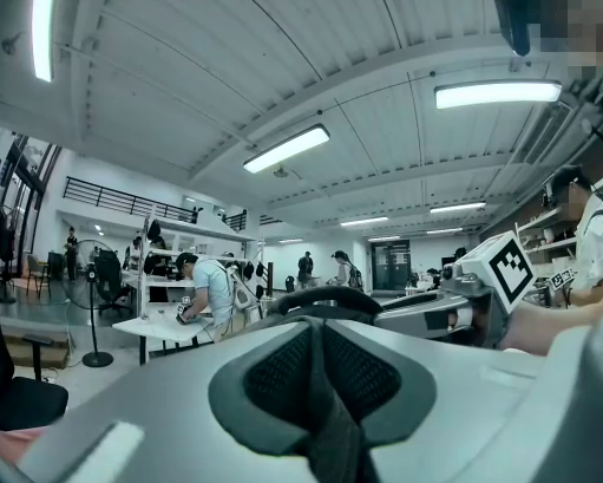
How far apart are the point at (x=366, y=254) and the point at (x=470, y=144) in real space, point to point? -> roughly 12.0 ft
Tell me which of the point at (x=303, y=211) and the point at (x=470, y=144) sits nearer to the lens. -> the point at (x=470, y=144)
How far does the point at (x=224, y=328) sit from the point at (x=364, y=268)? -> roughly 13.5 ft
